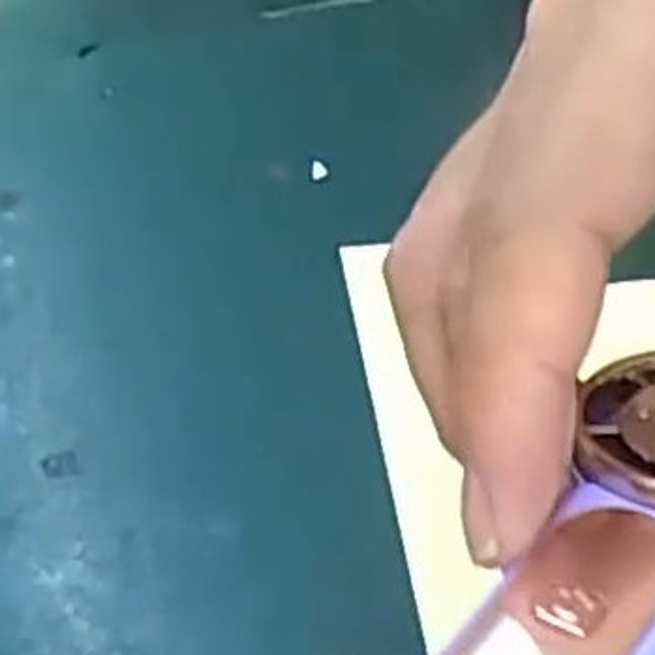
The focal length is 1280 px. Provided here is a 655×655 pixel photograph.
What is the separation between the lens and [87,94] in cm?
44.8

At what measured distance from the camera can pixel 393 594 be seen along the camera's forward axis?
1.142ft

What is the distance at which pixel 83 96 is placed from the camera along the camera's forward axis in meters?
0.448

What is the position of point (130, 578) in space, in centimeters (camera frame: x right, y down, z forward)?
(-5.4, 6.9, 34.9)

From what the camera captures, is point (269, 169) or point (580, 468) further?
point (269, 169)

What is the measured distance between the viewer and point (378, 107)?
451mm

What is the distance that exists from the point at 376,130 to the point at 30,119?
120mm

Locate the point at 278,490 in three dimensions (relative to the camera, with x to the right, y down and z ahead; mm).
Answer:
(-14, 47, 368)

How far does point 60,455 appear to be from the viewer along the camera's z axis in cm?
36.7

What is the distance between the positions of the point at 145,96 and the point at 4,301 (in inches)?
3.85

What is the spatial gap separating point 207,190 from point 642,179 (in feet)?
0.879

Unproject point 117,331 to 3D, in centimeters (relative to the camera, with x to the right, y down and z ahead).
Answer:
(-6.5, 0.1, 39.4)

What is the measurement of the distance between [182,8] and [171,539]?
0.709 feet

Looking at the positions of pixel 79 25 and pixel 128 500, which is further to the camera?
pixel 79 25

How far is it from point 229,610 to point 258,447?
5.1 centimetres

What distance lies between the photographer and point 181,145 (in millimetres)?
438

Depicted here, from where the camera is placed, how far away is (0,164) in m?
0.426

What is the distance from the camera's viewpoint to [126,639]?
0.339 meters

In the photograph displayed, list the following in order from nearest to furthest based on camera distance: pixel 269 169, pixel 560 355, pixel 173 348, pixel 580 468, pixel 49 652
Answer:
pixel 560 355, pixel 580 468, pixel 49 652, pixel 173 348, pixel 269 169

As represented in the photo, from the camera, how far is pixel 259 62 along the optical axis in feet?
1.519

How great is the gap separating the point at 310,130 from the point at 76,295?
0.103 meters

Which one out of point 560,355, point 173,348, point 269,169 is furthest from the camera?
point 269,169

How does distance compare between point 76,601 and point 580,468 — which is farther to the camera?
point 76,601
